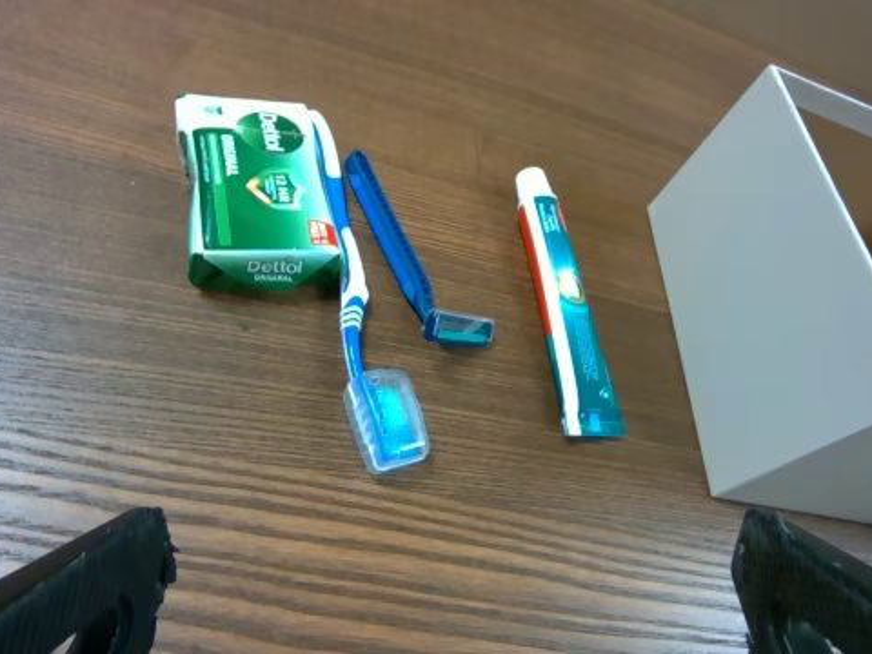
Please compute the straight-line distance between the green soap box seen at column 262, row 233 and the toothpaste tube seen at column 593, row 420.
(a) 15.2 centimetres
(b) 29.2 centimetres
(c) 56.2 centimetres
a
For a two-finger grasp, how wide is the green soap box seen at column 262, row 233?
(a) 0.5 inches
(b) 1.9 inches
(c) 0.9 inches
b
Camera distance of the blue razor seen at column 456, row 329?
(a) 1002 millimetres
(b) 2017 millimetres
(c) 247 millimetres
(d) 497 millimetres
c
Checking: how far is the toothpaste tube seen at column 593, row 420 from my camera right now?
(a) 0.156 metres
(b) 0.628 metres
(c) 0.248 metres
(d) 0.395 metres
c
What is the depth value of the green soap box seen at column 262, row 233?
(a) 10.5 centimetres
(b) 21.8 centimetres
b
